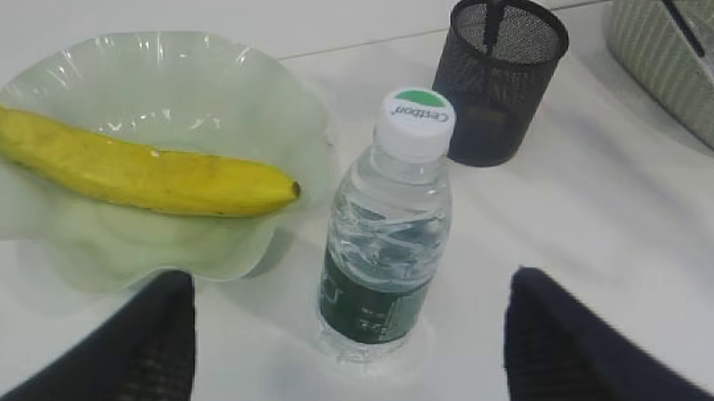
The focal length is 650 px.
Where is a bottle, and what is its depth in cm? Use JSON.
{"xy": [388, 244], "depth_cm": 30.0}
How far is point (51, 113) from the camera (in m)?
0.441
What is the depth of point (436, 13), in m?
0.647
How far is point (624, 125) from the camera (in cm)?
56.3
